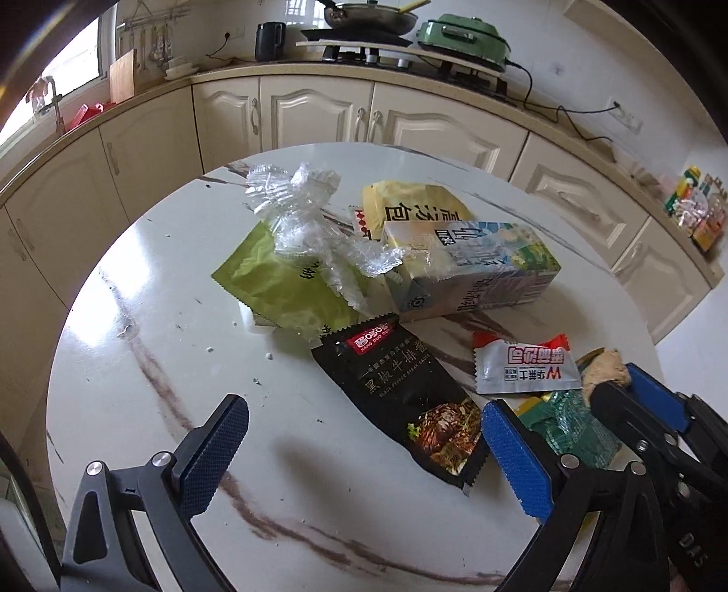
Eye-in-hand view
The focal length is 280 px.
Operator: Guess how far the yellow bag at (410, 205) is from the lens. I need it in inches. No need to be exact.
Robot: Looks like 9 in.
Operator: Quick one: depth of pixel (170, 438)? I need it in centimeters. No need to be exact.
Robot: 11 cm.
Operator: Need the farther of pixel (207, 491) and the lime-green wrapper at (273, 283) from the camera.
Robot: The lime-green wrapper at (273, 283) is further.
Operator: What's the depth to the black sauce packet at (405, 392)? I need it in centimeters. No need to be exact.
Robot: 13 cm.
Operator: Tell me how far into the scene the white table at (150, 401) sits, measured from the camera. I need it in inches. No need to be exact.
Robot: Roughly 5 in from the viewpoint.
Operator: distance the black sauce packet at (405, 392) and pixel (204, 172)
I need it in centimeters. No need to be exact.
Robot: About 136 cm.
